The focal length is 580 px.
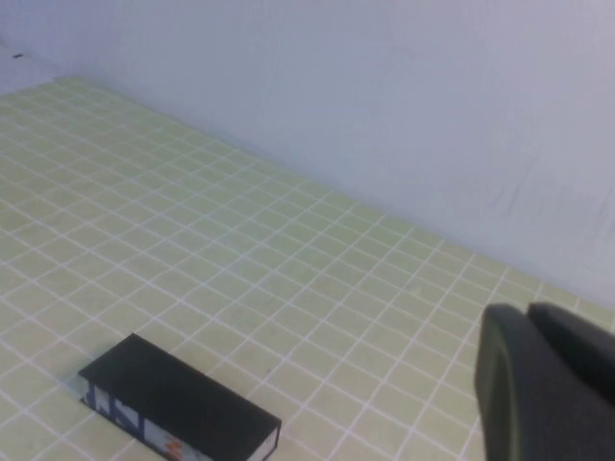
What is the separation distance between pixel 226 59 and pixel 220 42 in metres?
0.03

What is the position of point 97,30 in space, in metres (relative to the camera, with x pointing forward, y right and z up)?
(1.018, -0.360, 0.369)

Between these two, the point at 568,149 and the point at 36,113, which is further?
the point at 36,113

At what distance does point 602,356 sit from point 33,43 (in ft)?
4.06

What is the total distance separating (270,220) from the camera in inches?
32.74

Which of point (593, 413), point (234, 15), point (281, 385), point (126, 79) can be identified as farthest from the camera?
point (126, 79)

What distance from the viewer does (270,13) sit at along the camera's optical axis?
0.82m

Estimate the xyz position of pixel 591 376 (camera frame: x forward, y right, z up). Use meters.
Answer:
(0.094, 0.046, -0.021)

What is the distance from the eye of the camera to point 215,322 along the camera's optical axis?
0.65 metres

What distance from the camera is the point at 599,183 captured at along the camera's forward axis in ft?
2.27

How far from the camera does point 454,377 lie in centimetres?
63.2

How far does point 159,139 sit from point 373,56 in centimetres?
39.9

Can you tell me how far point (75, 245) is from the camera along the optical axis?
2.357 ft

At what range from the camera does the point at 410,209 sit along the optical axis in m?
0.85

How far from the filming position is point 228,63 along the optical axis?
90.3cm

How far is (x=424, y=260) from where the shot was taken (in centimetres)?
80.7

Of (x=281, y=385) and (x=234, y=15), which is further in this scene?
(x=234, y=15)

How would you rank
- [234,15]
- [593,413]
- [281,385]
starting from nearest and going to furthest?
[593,413], [281,385], [234,15]

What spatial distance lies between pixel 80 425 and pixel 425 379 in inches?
13.50

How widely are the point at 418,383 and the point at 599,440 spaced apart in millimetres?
566

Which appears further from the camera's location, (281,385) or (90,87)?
(90,87)

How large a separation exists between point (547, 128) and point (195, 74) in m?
0.55

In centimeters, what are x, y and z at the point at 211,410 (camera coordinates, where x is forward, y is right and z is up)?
(49.9, -8.0, -14.3)
